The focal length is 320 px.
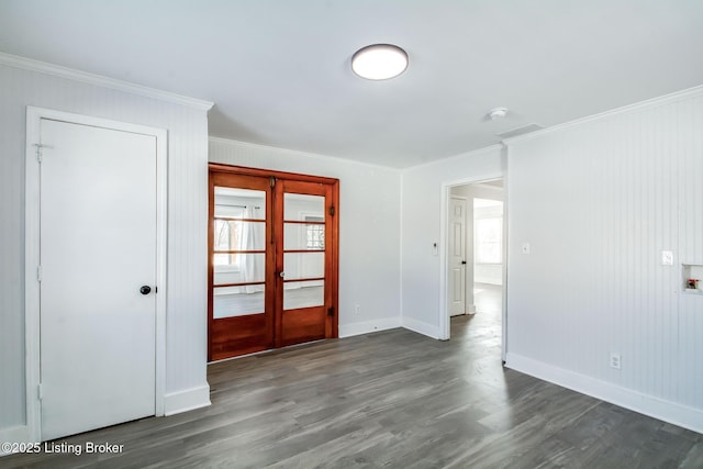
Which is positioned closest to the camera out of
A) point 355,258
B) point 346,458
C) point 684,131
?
point 346,458

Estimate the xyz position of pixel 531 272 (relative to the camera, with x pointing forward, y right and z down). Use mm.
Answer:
(3459, 1947, 417)

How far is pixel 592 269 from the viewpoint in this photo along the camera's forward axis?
9.75 feet

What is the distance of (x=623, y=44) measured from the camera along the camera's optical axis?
1844 mm

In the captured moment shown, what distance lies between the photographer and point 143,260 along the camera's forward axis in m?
2.50

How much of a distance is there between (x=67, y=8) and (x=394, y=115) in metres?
2.28

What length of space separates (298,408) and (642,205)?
3.36 meters

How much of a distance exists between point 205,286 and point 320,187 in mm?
2218

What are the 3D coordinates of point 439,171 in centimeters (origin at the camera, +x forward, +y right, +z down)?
(465, 129, -91)

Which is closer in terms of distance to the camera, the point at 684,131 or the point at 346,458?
the point at 346,458

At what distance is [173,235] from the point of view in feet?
8.59

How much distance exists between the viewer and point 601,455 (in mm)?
2119

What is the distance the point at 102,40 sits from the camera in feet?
6.15

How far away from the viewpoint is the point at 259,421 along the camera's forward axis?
8.20ft

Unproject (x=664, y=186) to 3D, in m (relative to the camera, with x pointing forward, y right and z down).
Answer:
(2.57, 2.51, -0.39)

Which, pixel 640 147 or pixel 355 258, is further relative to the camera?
pixel 355 258

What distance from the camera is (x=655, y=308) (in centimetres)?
260

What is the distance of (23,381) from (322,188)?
3398 millimetres

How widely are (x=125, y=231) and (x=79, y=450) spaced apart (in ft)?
4.94

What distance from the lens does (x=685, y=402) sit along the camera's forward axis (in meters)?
2.44

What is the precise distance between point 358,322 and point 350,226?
4.73 feet

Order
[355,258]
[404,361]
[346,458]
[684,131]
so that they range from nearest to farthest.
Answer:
[346,458], [684,131], [404,361], [355,258]
